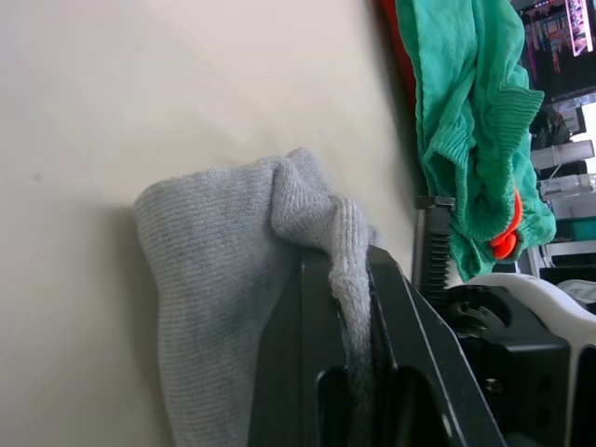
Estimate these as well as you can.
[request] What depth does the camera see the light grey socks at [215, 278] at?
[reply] 79 mm.
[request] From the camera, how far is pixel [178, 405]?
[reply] 73 mm.
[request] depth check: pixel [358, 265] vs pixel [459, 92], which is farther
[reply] Pixel [459, 92].
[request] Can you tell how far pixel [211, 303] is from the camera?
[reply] 78 mm.
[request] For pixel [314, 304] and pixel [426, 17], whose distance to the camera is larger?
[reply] Pixel [426, 17].
